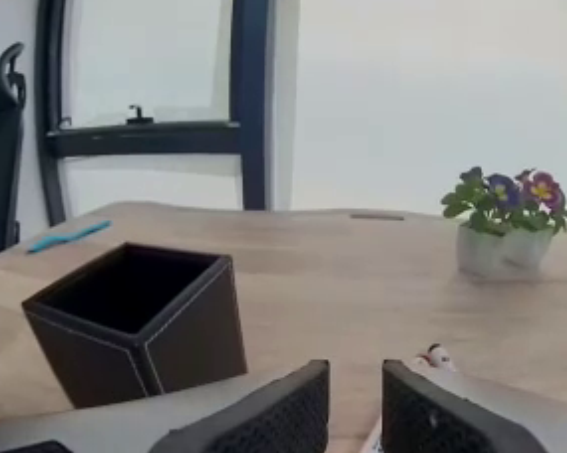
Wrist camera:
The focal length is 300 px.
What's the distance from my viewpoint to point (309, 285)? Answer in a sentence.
Relative to the camera, point (309, 285) sits at a depth of 374 millimetres.

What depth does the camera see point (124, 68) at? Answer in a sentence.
Along the camera's viewing axis, point (124, 68) is 1010 millimetres out.

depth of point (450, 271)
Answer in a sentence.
The distance from the camera to point (450, 271) is 382 millimetres.

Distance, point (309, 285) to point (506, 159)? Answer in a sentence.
The actual distance between point (309, 285) and point (506, 159) is close to 920 millimetres.

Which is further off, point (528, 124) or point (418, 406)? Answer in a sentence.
Between point (528, 124) and point (418, 406), the object deeper in the scene is point (528, 124).

